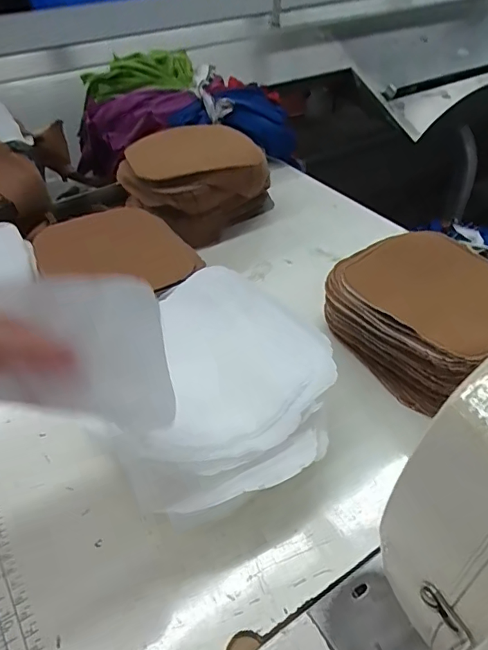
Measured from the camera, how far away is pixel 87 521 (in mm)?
317

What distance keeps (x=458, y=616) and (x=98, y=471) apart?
261 mm

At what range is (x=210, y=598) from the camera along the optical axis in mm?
280

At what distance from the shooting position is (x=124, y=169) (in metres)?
0.570

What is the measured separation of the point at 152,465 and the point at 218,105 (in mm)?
534

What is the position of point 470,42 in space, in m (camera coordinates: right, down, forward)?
(0.568, -0.709, 1.233)

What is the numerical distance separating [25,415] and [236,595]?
212mm

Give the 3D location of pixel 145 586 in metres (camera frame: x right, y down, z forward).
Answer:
(-0.058, 0.154, 0.288)

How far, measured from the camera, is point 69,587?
0.946 feet

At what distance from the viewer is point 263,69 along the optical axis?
1.112m

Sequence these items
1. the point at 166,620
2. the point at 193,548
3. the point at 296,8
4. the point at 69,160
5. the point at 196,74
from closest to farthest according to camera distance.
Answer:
1. the point at 166,620
2. the point at 193,548
3. the point at 69,160
4. the point at 196,74
5. the point at 296,8

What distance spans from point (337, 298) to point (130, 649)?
28.4 cm

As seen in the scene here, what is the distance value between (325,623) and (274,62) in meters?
1.130

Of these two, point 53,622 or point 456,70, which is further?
point 456,70

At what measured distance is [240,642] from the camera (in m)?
0.266

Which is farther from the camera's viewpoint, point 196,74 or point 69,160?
point 196,74

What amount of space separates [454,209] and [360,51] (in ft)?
1.525

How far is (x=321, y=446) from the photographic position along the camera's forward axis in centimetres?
31.3

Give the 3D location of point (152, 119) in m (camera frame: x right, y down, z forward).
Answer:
(-0.120, -0.269, 0.640)

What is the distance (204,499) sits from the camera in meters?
0.277

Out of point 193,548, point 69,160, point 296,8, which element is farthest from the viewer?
point 296,8

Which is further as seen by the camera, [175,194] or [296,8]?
[296,8]

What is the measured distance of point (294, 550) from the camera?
0.300 metres
